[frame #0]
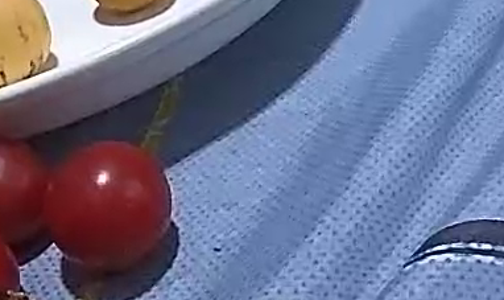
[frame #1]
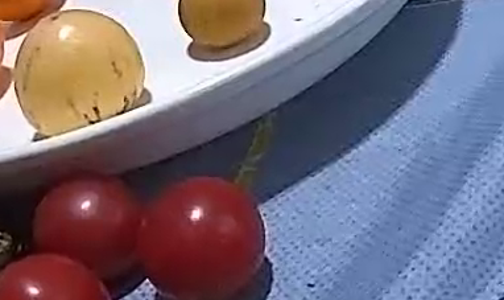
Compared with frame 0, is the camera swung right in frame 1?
no
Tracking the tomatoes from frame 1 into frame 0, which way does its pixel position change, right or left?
left
